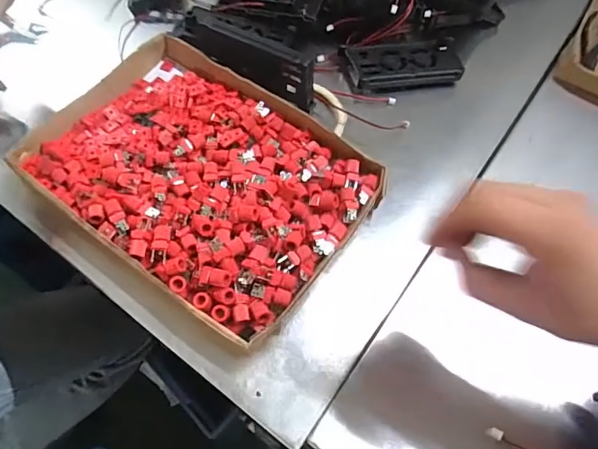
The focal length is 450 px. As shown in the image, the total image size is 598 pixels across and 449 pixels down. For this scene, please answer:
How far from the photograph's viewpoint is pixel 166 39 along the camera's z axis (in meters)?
0.522

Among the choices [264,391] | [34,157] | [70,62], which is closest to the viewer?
[264,391]

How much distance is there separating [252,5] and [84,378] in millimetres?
626

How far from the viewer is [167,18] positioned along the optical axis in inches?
24.46

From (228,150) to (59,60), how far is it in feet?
1.060

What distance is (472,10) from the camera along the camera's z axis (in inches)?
23.16

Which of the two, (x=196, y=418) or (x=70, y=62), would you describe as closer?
(x=70, y=62)

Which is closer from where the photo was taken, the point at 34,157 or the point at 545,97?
the point at 34,157

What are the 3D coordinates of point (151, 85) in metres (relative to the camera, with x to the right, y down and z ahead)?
(-0.173, -0.162, 0.521)

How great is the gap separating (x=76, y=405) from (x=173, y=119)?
542mm

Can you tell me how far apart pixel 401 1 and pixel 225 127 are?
27.6 centimetres

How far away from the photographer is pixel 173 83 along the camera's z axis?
51.8 cm

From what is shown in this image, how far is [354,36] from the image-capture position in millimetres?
575

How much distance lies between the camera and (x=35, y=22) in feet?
1.898

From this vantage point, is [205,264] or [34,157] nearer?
[205,264]

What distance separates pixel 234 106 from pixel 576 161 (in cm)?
56.4

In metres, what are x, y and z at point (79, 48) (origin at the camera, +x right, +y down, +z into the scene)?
(-0.304, -0.243, 0.613)

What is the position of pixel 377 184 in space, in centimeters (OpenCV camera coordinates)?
(8.0, -4.1, 45.4)

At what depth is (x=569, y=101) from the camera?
705mm

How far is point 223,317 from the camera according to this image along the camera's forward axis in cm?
37.6

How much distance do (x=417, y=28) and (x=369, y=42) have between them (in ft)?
0.301

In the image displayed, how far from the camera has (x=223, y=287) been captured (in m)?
0.375

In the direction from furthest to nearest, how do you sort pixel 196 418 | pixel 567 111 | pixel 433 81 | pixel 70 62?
1. pixel 196 418
2. pixel 567 111
3. pixel 70 62
4. pixel 433 81
